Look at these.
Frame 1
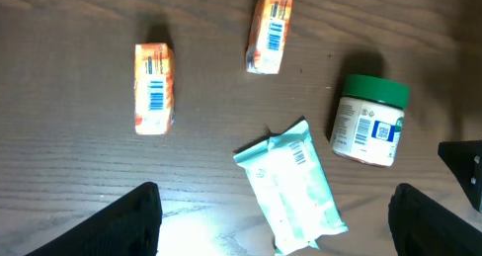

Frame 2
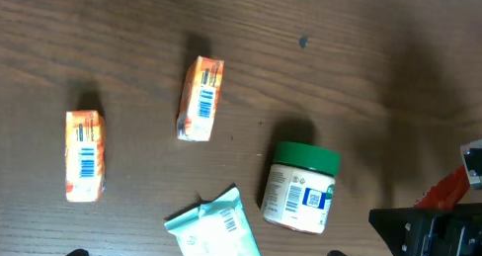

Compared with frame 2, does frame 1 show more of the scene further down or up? Down
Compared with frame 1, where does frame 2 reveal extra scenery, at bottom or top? Top
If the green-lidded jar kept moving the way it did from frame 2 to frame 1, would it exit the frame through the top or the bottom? The top
